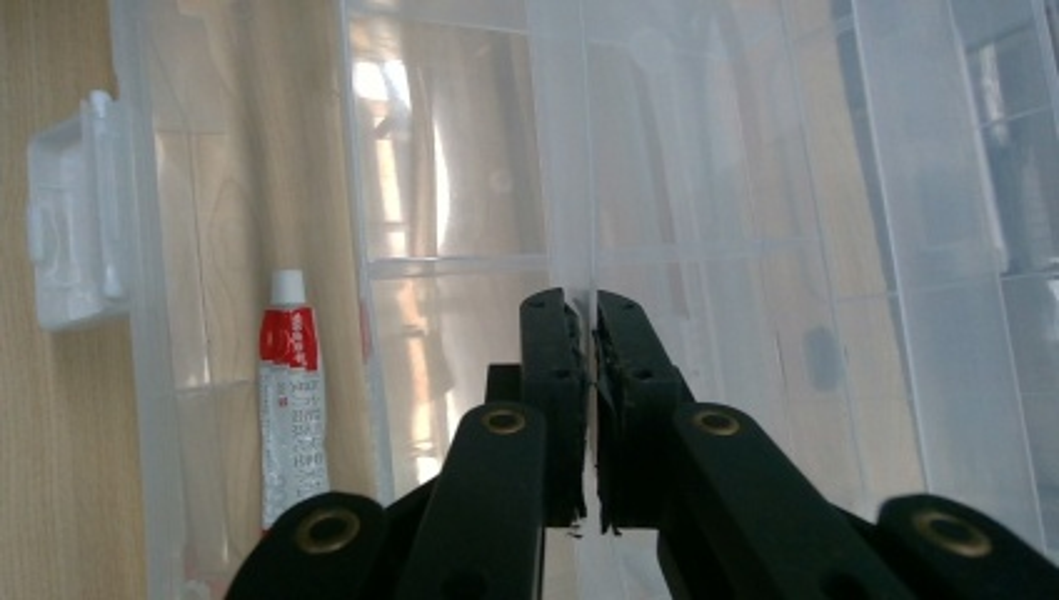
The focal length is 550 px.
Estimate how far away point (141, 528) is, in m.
0.229
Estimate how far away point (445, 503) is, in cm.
5.9
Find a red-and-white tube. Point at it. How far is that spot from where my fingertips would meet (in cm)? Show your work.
Where the fingertips would meet: at (571, 331), depth ~ 11.2 cm
Red-and-white tube: at (293, 403), depth ~ 24.2 cm
Forward = object depth - fingertip depth = 24.2 - 11.2 = 13.0 cm
Right of the fingertips ~ -11.4 cm
Down from the fingertips ~ 4.0 cm
Distance = sqrt(forward**2 + right**2 + down**2) = sqrt(13.0**2 + (-11.4)**2 + 4.0**2) = 17.7 cm
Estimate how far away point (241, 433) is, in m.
0.244
